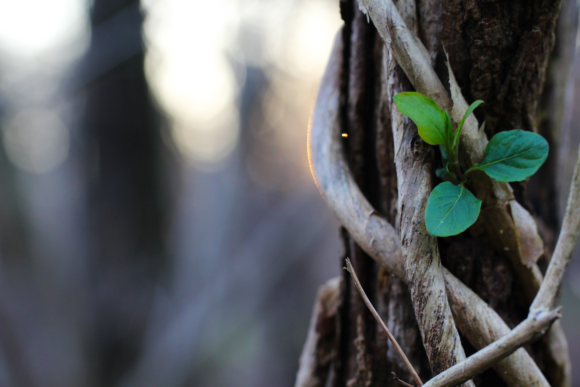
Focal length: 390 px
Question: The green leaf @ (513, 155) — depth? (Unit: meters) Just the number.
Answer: 0.174

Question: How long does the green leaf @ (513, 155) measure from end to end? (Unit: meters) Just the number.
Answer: 0.038

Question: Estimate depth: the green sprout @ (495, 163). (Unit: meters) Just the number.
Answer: 0.176

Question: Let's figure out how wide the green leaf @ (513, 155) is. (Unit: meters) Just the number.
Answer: 0.023

